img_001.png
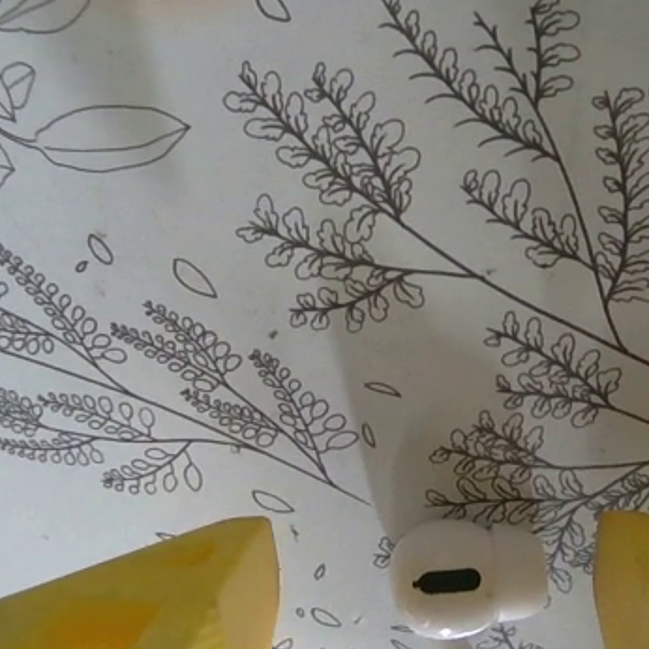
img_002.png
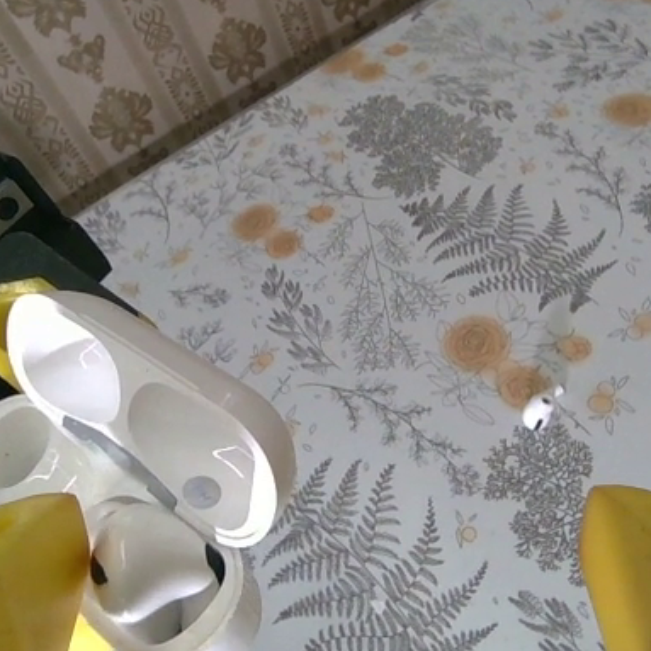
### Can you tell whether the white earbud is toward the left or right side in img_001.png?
right

